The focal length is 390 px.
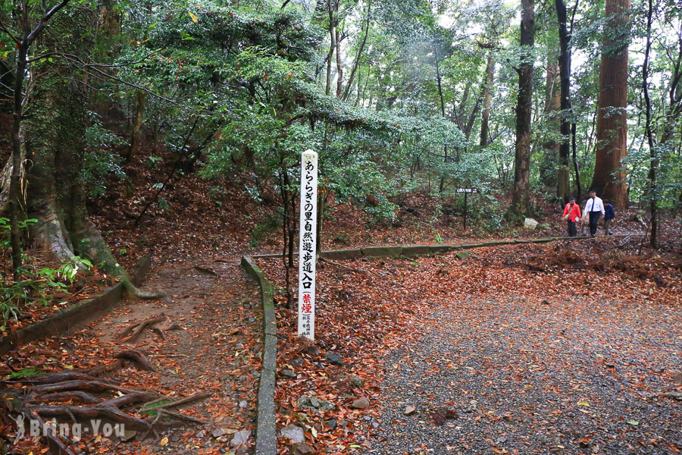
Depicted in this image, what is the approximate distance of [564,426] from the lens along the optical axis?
11.8ft

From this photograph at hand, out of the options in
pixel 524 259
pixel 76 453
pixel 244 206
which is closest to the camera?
pixel 76 453

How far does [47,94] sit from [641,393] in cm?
831

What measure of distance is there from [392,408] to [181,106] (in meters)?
4.11

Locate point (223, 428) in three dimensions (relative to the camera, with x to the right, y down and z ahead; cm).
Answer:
(-92, 158, 308)

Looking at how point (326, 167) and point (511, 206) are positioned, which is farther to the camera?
point (511, 206)

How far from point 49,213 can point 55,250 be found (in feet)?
2.26

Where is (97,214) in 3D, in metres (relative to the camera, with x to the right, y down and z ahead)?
(-6.00, -0.33, 9.66)

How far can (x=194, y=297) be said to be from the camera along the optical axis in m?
6.33

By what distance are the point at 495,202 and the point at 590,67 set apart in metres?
9.16

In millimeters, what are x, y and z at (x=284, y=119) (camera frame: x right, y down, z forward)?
(-979, -1872, 6801)

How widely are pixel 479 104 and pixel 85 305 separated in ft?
63.0

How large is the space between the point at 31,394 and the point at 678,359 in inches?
287

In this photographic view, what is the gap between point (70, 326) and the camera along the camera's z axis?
424cm

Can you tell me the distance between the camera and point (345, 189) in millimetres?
7883

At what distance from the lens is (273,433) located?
3.02 meters

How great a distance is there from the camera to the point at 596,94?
19.8 meters

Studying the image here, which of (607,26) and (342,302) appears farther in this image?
(607,26)

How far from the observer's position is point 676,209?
12.8 m

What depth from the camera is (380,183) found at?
9062 mm

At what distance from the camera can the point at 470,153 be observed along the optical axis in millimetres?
14961

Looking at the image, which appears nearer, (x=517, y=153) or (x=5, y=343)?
(x=5, y=343)

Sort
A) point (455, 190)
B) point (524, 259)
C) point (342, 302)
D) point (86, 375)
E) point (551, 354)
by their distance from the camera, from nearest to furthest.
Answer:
point (86, 375), point (551, 354), point (342, 302), point (524, 259), point (455, 190)
